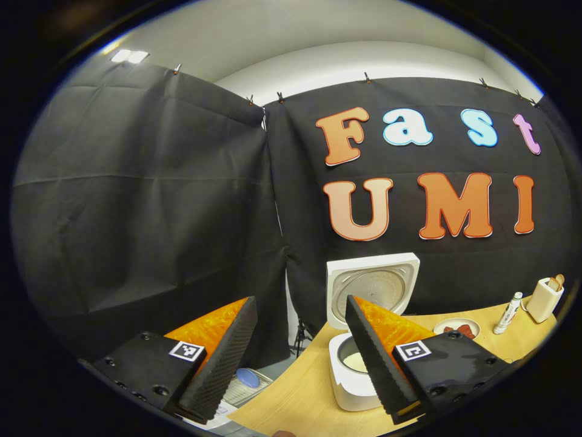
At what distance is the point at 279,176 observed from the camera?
1055mm

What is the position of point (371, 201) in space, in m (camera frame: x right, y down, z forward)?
(0.365, -0.089, 0.815)

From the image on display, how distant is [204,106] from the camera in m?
0.67

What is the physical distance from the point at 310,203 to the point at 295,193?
0.10 metres

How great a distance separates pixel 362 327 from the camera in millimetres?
99

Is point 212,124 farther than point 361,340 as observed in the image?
Yes

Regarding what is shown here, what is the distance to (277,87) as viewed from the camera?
103.8 cm

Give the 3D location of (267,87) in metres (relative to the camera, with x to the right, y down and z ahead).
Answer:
(-0.184, -1.053, 1.070)

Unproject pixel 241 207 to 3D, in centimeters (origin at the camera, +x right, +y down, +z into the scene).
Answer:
(-22.5, -5.5, 85.8)

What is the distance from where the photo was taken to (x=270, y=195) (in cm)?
105.1

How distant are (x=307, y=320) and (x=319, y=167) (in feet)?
3.37

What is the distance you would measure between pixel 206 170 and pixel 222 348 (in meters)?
0.76

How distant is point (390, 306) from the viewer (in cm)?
42.8

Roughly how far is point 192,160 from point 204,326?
2.377 feet

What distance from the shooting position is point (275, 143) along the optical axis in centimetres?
105.5

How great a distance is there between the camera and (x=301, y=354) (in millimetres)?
523

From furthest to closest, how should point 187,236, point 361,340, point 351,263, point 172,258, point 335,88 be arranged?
point 335,88, point 187,236, point 172,258, point 351,263, point 361,340

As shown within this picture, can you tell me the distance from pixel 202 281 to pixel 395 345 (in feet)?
2.30

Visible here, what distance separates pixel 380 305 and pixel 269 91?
4.823 ft

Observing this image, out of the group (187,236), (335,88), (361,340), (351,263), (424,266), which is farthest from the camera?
(335,88)

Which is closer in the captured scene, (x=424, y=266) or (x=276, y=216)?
(x=424, y=266)

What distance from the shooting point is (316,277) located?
3.316 ft

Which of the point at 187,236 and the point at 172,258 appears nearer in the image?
the point at 172,258
